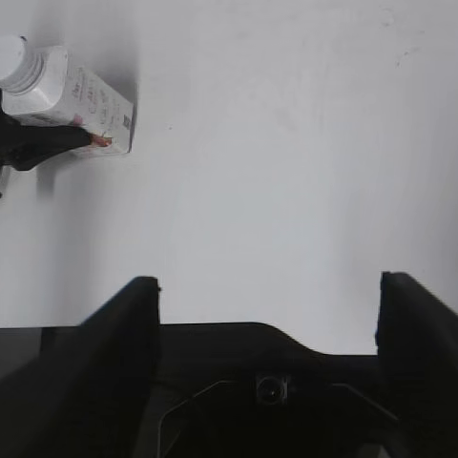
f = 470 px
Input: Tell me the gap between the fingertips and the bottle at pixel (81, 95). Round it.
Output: 31 cm.
